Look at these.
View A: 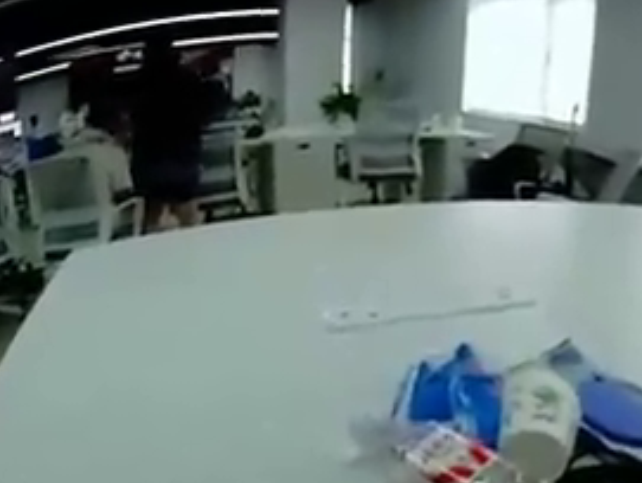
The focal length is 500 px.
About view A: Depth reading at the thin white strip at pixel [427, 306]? approximately 0.65 meters
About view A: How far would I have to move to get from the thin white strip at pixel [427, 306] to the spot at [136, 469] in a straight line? approximately 0.42 meters
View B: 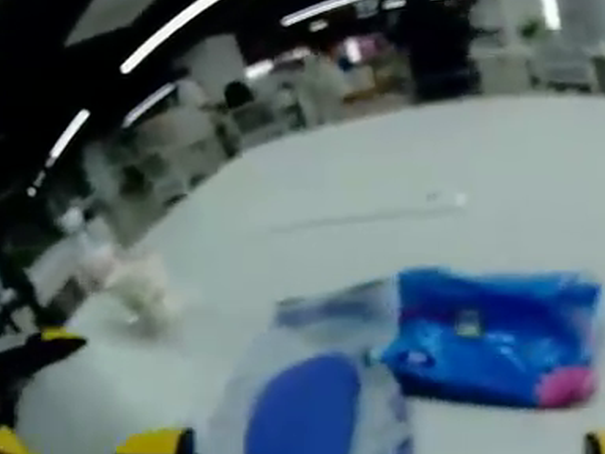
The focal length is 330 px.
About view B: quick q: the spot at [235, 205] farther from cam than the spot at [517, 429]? yes
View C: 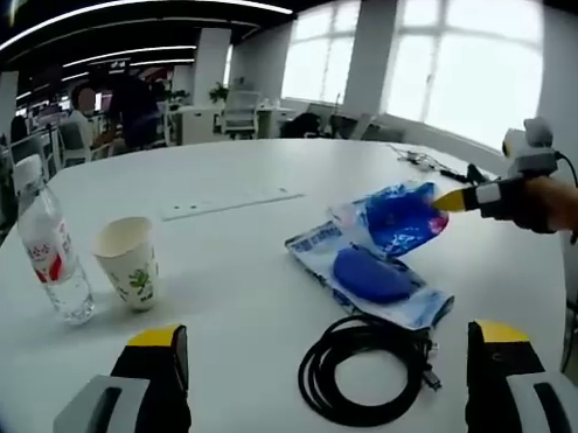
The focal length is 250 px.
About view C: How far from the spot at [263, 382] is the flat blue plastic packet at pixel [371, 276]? approximately 0.18 meters
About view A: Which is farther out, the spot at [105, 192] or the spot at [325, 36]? the spot at [325, 36]
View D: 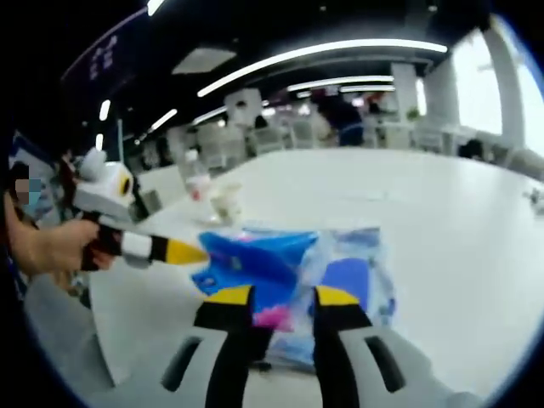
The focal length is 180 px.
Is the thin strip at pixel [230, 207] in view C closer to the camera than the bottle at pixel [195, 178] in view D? no
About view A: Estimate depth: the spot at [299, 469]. approximately 0.36 meters
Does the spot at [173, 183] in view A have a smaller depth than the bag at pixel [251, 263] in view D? no
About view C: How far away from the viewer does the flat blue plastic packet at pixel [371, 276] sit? approximately 0.29 meters
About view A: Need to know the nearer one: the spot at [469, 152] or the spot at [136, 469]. the spot at [136, 469]
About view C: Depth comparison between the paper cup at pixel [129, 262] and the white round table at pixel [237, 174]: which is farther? the white round table
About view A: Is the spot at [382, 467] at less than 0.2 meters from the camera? no
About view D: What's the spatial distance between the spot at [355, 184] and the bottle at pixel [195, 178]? approximately 0.41 meters
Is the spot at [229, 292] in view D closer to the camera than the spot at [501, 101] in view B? yes
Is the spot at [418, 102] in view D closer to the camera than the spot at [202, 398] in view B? no
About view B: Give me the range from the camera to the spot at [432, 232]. approximately 0.32 meters
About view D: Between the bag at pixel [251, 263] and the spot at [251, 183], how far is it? approximately 0.49 meters
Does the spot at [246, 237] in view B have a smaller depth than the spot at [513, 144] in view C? no
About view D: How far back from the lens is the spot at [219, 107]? approximately 4.09 meters
